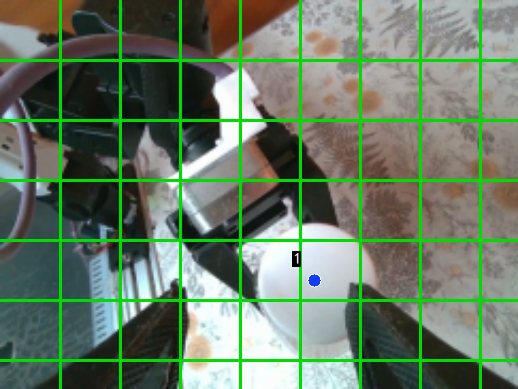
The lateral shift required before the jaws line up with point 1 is sixteen millimetres right.
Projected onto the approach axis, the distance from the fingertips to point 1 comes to seven millimetres.
